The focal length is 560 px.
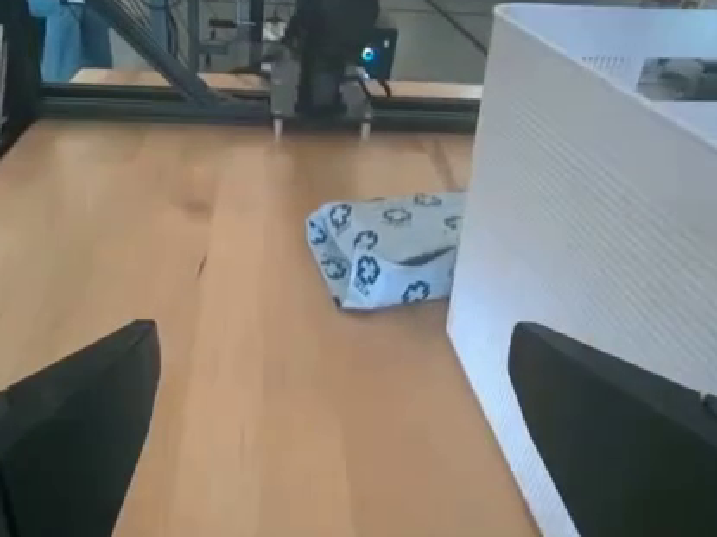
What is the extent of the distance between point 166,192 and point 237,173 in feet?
0.261

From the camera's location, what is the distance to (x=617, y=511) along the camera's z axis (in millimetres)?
84

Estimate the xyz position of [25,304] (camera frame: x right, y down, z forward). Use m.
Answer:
(-0.241, 0.027, 0.376)

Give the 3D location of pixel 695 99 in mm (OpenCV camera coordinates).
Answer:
(203, -104, 362)

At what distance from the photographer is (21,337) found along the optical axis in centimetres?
35.1

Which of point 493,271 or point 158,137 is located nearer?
point 493,271

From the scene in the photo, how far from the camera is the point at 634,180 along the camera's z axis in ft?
0.678

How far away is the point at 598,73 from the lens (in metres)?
0.218

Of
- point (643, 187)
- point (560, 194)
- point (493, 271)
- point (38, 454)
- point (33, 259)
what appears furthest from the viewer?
point (33, 259)

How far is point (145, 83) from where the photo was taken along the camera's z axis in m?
0.696

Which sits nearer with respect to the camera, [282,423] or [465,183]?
[282,423]

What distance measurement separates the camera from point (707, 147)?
0.175m

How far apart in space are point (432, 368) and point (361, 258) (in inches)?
3.69

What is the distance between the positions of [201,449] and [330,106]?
471mm

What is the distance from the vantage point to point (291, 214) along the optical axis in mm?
516

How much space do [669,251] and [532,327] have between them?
116 millimetres

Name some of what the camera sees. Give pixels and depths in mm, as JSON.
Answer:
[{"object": "packet", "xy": [391, 249], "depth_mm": 411}]

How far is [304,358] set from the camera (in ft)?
1.227
